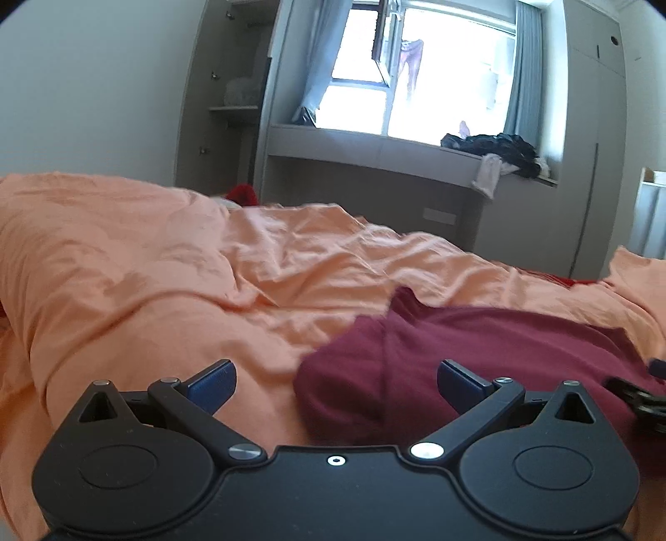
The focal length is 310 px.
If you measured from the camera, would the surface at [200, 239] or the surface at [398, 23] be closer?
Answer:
The surface at [200, 239]
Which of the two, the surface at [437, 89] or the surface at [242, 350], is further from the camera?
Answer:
The surface at [437, 89]
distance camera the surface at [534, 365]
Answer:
Approximately 0.214 metres
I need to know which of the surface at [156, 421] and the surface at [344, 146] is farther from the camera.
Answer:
The surface at [344, 146]
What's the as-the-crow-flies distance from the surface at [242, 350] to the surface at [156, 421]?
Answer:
Approximately 0.141 metres
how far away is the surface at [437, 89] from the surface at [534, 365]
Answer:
Approximately 2.646 metres
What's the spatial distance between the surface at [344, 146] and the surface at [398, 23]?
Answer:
Approximately 1.405 metres
